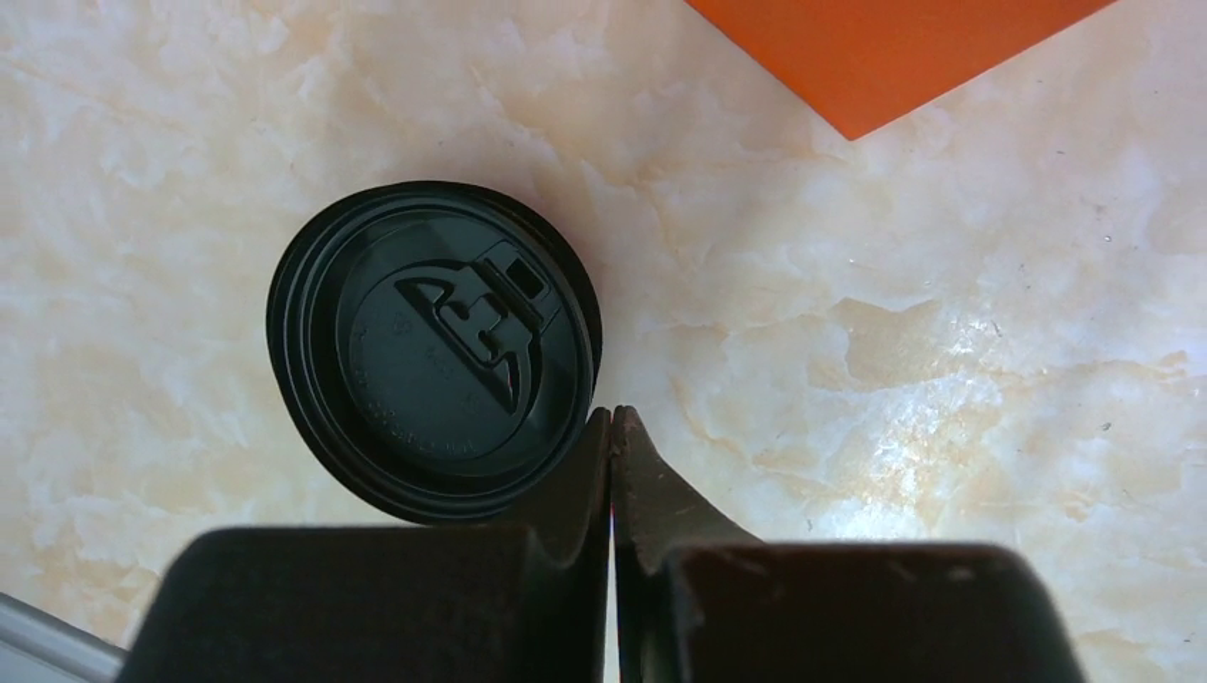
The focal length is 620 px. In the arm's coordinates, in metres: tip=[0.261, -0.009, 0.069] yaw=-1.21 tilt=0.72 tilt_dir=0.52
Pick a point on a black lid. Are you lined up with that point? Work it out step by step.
Black lid: at (433, 309)
Spot straight below the gripper: (635, 372)
Offset right in the picture ≈ -0.055 m
Offset up in the picture ≈ 0.023 m
Picture right, in the arm's axes = (cos(yaw), sin(yaw)) = (cos(-1.21), sin(-1.21)) = (0.353, -0.936)
Picture up, in the arm's axes = (-sin(yaw), cos(yaw)) = (0.936, 0.353)
Move = offset right × picture right + offset up × picture up = -0.055 × (0.353, -0.936) + 0.023 × (0.936, 0.353) = (0.002, 0.060) m
New position = tip + move = (0.261, -0.009) + (0.002, 0.060) = (0.263, 0.051) m
Distance to move = √(0.002² + 0.060²) = 0.060 m
Lined up (within 0.02 m)? 0.060 ≥ 0.02, so no
